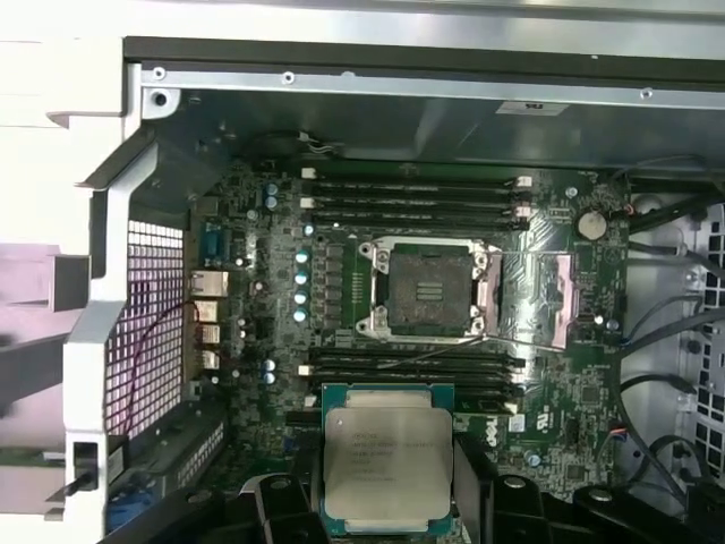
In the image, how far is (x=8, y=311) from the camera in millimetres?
333

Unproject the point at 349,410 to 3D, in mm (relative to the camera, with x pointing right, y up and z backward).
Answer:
(-4, -43, -145)

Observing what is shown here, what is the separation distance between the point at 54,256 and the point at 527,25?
1.246 ft

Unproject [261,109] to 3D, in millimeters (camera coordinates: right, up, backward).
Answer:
(-50, 83, -220)

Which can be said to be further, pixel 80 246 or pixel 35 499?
pixel 35 499

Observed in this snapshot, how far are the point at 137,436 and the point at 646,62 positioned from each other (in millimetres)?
288

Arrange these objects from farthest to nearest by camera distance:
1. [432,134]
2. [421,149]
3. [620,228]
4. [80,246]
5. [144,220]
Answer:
[620,228]
[421,149]
[432,134]
[144,220]
[80,246]

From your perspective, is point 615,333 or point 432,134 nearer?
point 432,134

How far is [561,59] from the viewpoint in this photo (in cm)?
17.2

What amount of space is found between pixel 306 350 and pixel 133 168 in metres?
0.174

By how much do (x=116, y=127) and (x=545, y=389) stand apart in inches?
12.33

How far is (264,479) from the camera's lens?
108mm

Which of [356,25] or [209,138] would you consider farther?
[356,25]

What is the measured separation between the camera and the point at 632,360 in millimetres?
343

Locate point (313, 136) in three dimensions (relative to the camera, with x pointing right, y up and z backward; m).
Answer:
(-0.031, 0.089, -0.283)

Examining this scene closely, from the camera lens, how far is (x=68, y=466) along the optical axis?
17.7cm

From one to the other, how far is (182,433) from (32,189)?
0.224m

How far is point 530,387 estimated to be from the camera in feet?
1.081

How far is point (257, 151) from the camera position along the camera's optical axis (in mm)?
307

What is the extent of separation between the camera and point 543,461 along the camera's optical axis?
0.332 metres

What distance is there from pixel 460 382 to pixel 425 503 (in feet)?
0.612

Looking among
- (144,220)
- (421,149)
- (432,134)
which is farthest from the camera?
(421,149)

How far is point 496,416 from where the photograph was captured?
1.082 ft
